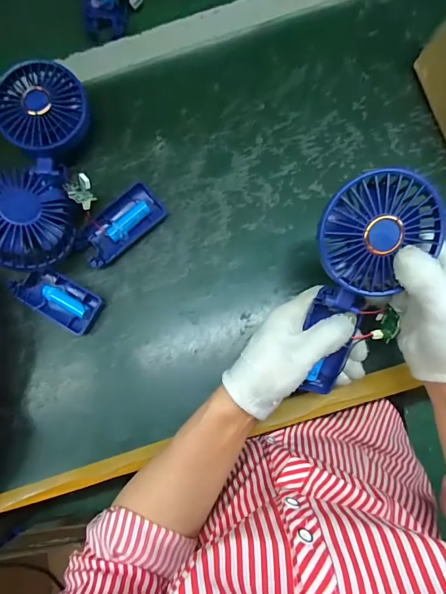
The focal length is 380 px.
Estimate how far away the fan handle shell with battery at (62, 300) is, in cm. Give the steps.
Endpoints: (12, 283), (90, 329)
Real size ≈ 9.3 cm
Apparent size = √((90 - 12)² + (329 - 283)²) = 91 px
Depth = focal length × real size / apparent size = 380 × 9.3 / 91 = 38.8 cm
